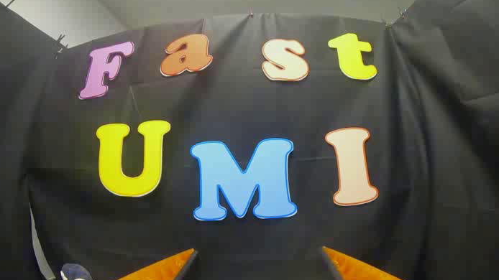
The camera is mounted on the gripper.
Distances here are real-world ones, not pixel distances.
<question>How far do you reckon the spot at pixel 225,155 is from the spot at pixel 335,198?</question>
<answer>43 cm</answer>
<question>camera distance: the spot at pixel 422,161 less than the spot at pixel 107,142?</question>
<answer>Yep</answer>
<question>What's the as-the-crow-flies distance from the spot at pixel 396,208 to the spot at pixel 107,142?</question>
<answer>121 cm</answer>
